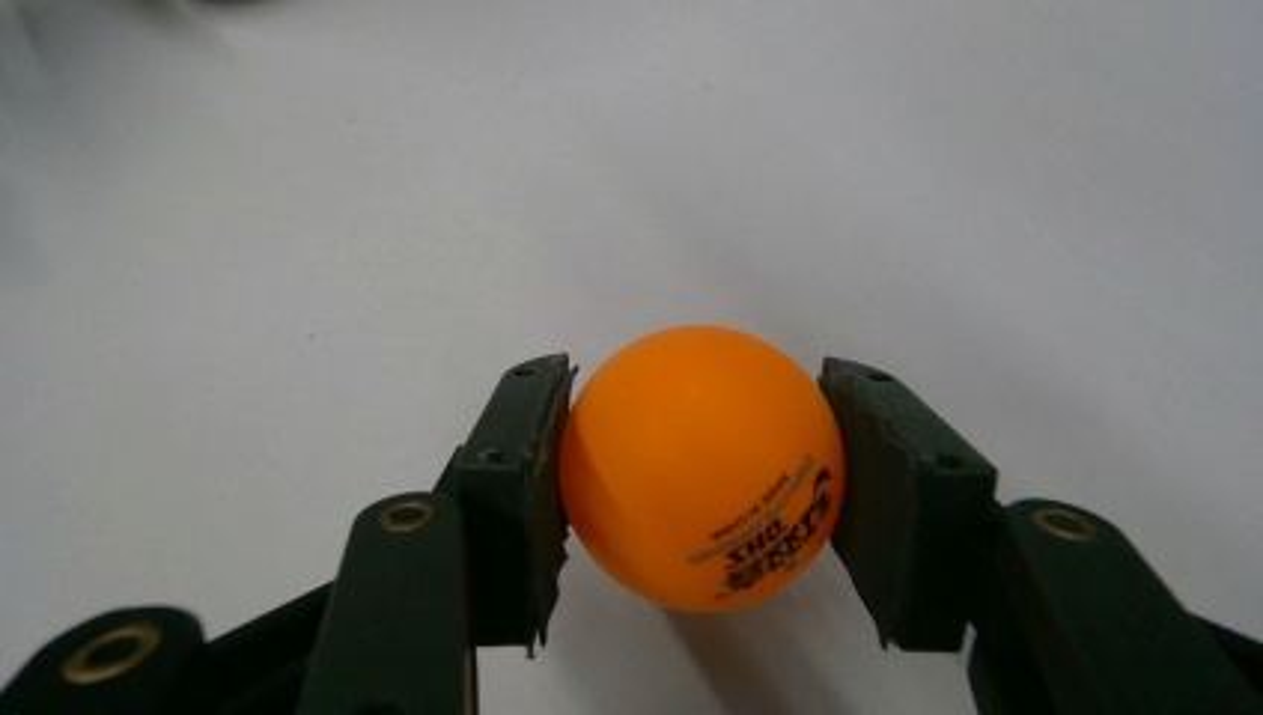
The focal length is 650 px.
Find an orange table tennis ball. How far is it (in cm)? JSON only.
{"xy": [704, 478], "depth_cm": 6.3}
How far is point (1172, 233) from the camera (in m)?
0.147
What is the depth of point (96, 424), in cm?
14.8
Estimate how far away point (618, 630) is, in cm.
11.9
